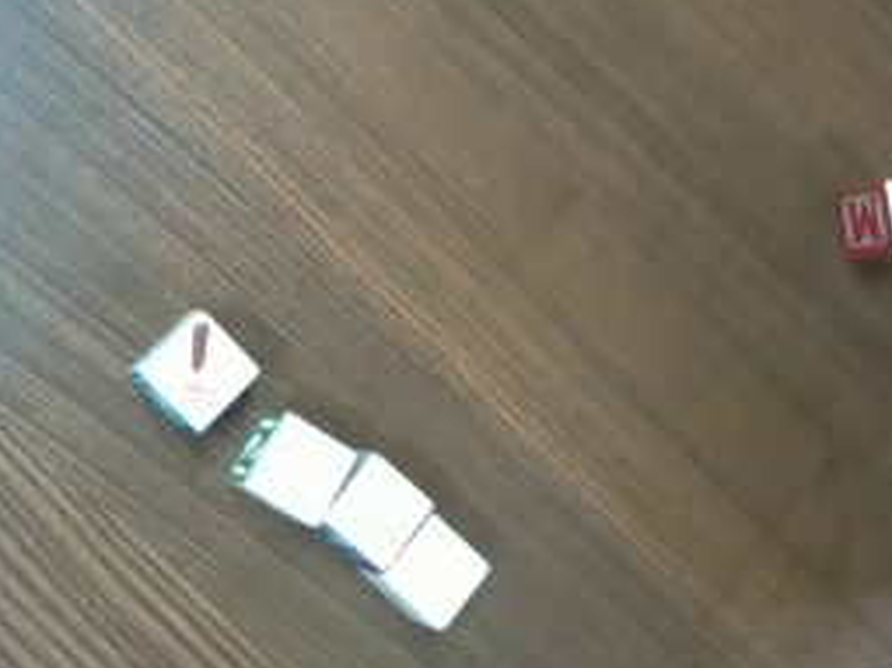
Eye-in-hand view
Suppose the whitish block at (292, 473) gets nudged to the left in the picture; would it end up more centred?
[A] no [B] yes
Answer: A
To fix the centring error on the whitish block at (292, 473), should the camera be rotated left or right?
[A] right [B] left
Answer: B
